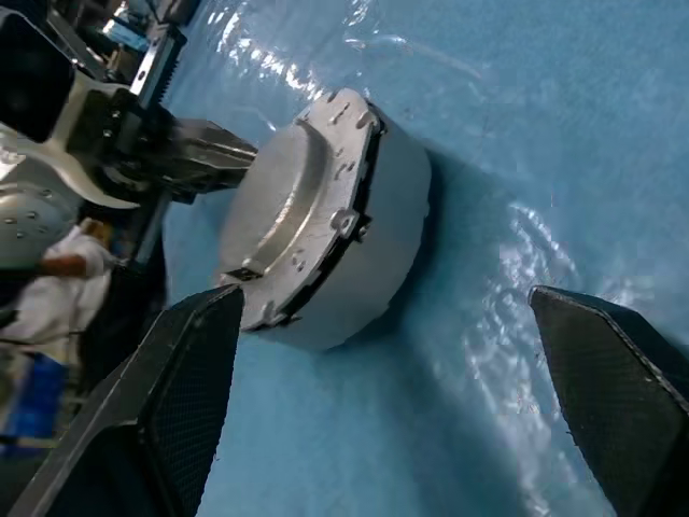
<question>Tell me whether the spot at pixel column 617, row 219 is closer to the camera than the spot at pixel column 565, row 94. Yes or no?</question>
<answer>Yes.</answer>
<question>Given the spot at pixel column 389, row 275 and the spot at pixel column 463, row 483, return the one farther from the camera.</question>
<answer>It's the spot at pixel column 389, row 275.</answer>
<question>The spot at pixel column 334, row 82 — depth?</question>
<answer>I'd estimate 22.1 cm.</answer>
